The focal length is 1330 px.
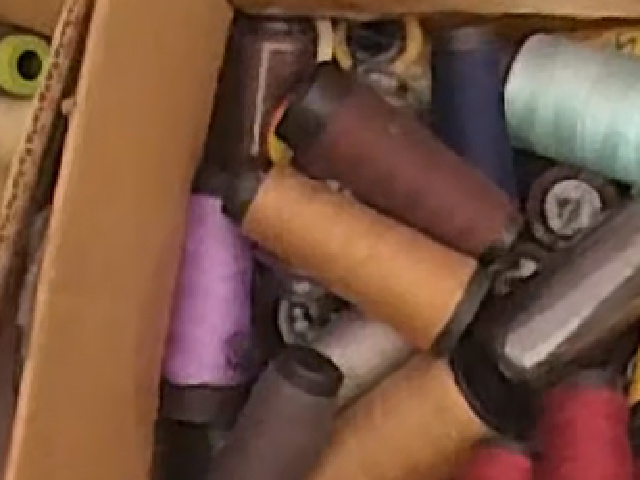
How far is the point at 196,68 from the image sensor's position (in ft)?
2.000

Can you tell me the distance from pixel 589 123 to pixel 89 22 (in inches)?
10.11

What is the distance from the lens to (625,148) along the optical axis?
0.610 meters

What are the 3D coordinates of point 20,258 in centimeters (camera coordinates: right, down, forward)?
(-10.5, 0.6, 46.5)

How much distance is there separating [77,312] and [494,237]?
7.68 inches

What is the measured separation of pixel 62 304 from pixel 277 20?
22.3 centimetres

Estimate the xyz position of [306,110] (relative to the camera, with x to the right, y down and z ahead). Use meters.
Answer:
(-0.006, -0.054, 0.563)

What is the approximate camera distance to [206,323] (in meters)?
0.627

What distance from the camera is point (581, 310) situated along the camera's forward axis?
600 millimetres

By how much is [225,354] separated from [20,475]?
0.185 m

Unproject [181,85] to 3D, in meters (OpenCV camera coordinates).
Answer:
(-0.061, -0.068, 0.589)

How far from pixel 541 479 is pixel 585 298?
0.090m

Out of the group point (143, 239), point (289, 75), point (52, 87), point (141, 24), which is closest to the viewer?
point (52, 87)

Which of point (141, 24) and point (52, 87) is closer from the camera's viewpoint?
point (52, 87)

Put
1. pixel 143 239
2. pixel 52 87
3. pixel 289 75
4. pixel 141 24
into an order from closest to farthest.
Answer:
pixel 52 87 < pixel 141 24 < pixel 143 239 < pixel 289 75

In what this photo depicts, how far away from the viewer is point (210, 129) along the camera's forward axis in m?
0.638

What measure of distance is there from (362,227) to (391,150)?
0.035 meters

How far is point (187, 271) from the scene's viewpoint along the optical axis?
2.058ft

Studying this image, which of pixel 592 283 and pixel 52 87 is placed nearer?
pixel 52 87

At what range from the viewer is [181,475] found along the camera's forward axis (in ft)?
2.244

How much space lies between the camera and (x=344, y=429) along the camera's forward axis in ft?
2.002

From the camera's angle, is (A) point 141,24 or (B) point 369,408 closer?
(A) point 141,24

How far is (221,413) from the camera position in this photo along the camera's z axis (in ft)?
2.077
